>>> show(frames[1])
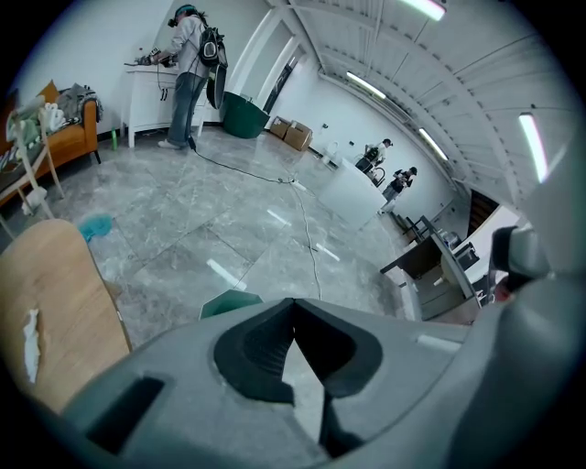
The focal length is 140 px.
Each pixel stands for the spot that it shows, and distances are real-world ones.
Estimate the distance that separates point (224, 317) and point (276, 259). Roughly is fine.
roughly 0.8m
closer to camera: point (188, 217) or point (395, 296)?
point (188, 217)
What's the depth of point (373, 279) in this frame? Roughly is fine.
roughly 1.3m
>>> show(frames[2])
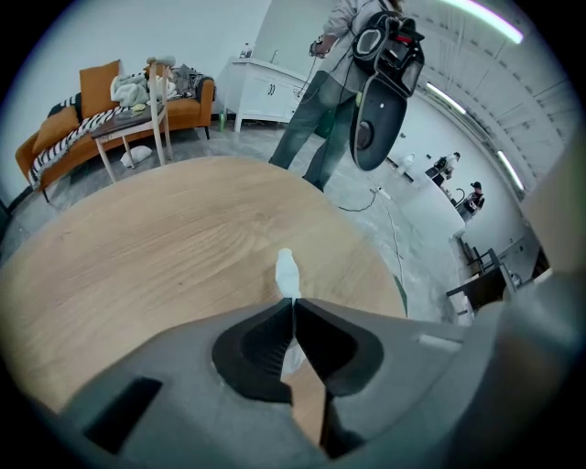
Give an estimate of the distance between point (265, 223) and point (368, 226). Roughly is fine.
roughly 1.1m
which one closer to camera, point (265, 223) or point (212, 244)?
point (212, 244)
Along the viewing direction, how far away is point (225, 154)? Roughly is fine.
roughly 1.0m
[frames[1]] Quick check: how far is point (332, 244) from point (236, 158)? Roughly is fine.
roughly 1.5m
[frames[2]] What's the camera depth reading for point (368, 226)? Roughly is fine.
roughly 1.1m
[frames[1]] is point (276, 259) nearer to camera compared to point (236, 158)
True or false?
true
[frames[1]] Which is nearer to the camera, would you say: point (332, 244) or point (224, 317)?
point (224, 317)
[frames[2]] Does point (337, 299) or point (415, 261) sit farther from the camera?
point (415, 261)
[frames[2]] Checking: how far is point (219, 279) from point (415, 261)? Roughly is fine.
roughly 1.7m
